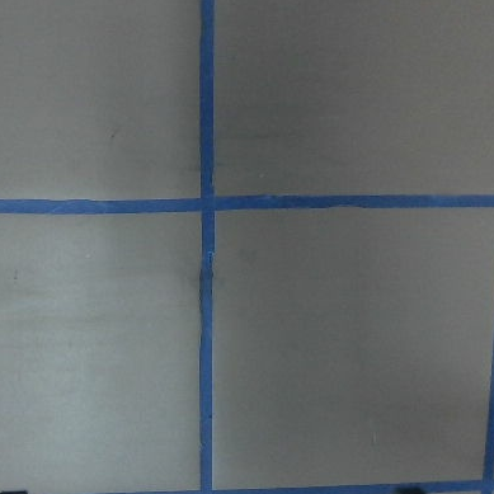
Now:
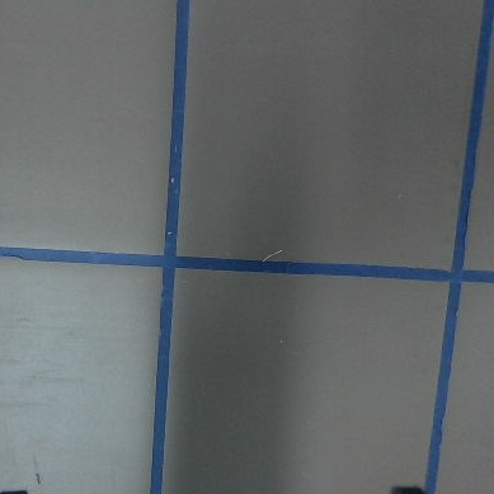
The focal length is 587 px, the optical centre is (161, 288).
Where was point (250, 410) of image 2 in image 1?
out of view
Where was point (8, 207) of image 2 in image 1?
[346, 153]
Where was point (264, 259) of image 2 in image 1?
out of view
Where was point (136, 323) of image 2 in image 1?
[475, 269]
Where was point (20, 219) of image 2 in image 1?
[359, 164]
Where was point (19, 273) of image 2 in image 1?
[356, 223]
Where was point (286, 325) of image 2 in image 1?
out of view
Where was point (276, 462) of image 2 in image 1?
out of view
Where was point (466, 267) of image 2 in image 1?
out of view
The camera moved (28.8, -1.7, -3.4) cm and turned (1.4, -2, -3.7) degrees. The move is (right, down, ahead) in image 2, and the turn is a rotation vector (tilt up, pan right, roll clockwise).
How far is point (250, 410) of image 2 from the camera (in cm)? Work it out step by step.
Same point in image 1: out of view, so can't triangulate
Estimated depth ≈ 50.5 cm
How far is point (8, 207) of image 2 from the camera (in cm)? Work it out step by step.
Same point in image 1: (346, 153)
Lens distortion: small
Corrected for the turn = (346, 153) rotated by (-1.4, 2, 3.7) degrees = (376, 179)
Disparity in x = 376 − 8 = 368 px
Pixels from centre = 376 − 161 = 215 px
Depth = (focal length × move right − pixels from centre × move ahead) / disparity = (587 × 28.8 − 215 × (-3.4)) / 368 = (16905.6 − (-731)) / 368 = 17636.6 / 368 = 47.9 cm
